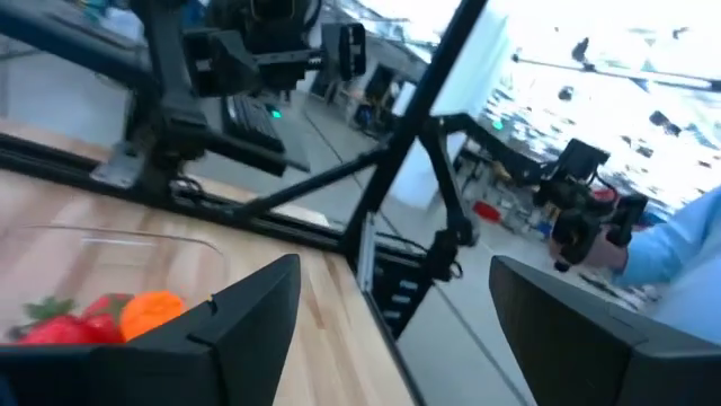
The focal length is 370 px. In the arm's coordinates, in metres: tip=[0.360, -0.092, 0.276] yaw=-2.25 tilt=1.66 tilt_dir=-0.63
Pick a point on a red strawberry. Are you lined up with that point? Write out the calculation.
Red strawberry: pixel (63, 331)
Where the gripper would land if lowered vertically: below the image
Offset right in the image: about -0.168 m
Offset up in the image: about 0.142 m
Image right, in the arm's axes = (cos(yaw), sin(yaw)) = (cos(-2.25), sin(-2.25)) = (-0.628, -0.778)
Image up, in the arm's axes = (-sin(yaw), cos(yaw)) = (0.778, -0.628)
Move = offset right * image right + offset up * image up = -0.168 * (-0.628, -0.778) + 0.142 * (0.778, -0.628) = (0.216, 0.042) m
New position = tip + move = (0.360, -0.092) + (0.216, 0.042) = (0.576, -0.050) m
Length of the move = sqrt(0.216^2 + 0.042^2) = 0.220 m
Lined up (within 0.02 m)? 0.220 >= 0.02, so no
